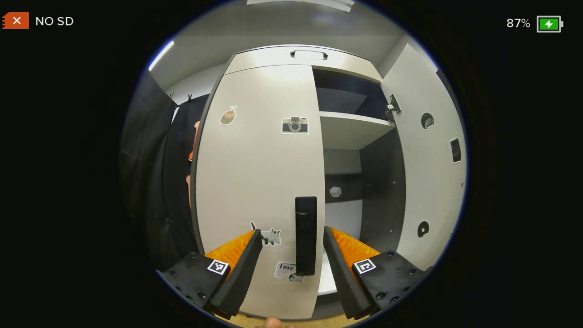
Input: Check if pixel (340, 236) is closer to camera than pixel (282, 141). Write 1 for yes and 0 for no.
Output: 1
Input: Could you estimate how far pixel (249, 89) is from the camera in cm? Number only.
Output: 31.0
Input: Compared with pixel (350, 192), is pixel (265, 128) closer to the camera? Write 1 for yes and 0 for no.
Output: 1
